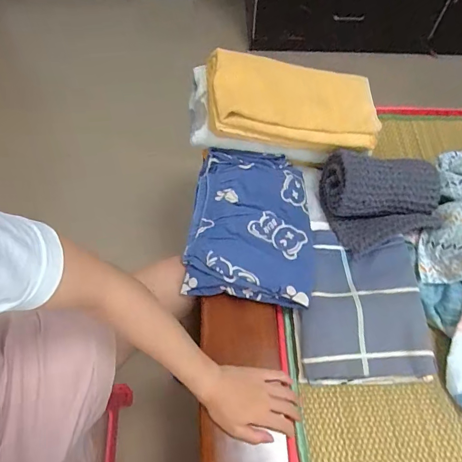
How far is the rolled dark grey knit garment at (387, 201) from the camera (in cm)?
66.2
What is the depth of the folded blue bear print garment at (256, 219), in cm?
63.7
